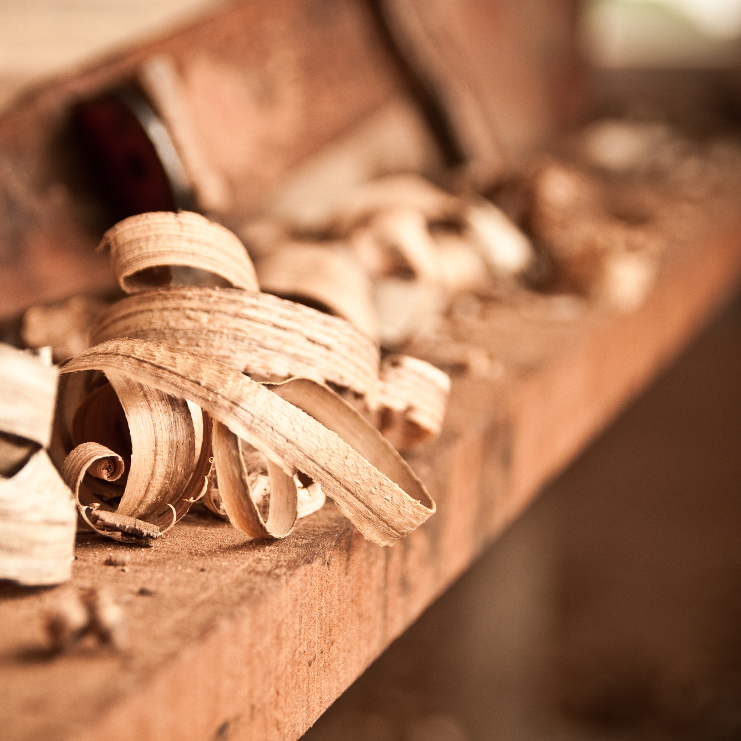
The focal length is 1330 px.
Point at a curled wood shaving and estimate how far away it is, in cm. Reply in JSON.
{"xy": [282, 432], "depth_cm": 29.0}
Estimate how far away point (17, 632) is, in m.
0.26
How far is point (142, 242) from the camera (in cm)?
32.0
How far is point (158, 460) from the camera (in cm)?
30.5
